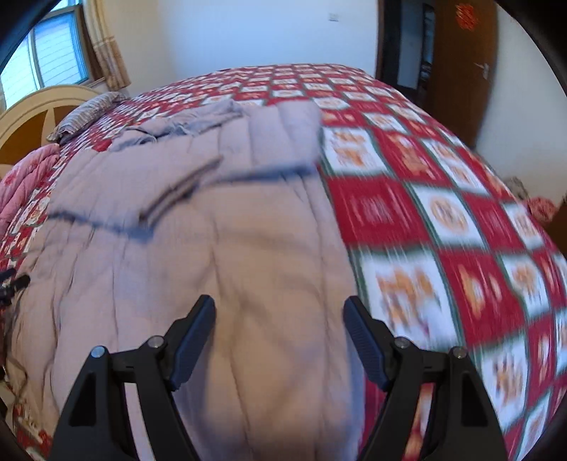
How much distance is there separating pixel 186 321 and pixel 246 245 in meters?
0.082

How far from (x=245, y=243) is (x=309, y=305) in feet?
0.219

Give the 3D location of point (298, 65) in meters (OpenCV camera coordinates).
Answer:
(0.114, -0.959, 0.894)

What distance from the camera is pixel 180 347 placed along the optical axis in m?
0.071

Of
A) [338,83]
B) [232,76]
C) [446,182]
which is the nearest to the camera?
[446,182]

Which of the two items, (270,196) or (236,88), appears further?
(236,88)

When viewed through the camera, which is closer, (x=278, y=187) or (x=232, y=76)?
(x=278, y=187)

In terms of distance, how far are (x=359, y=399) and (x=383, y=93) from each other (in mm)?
726

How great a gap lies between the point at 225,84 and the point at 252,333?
2.778 ft

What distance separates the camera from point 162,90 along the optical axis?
0.907m

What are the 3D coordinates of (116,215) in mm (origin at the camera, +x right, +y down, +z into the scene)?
(-161, -27, 173)

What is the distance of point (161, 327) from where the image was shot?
0.127m

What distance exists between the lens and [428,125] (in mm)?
349

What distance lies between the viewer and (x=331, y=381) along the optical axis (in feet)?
0.330

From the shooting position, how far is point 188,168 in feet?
0.675

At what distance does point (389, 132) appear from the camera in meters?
0.311

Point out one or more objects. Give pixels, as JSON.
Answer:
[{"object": "striped pillow", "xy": [84, 112]}]

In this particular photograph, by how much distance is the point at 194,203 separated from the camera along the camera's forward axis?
7.57 inches
